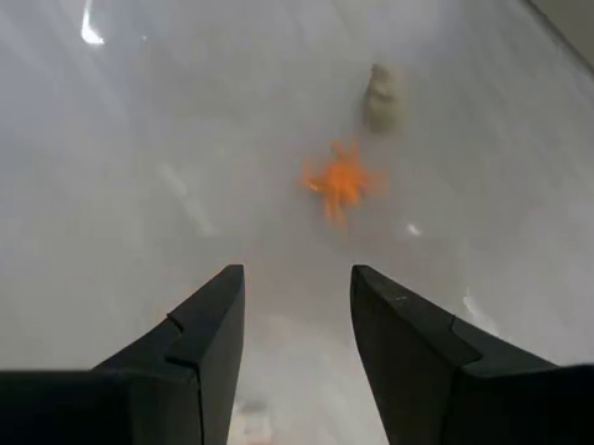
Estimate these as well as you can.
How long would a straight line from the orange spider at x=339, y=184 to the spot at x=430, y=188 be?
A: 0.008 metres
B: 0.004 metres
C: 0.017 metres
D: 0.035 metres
D

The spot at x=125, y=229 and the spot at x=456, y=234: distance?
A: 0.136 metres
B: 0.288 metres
A

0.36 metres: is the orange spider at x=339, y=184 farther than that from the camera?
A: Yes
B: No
B

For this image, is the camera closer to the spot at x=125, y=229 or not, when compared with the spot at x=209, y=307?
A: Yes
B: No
B

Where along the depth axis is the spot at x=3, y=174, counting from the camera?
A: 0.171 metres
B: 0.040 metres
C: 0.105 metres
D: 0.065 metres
A

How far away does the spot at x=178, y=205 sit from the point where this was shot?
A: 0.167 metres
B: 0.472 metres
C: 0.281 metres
A

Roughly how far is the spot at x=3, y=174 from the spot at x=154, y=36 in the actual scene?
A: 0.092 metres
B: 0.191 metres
A

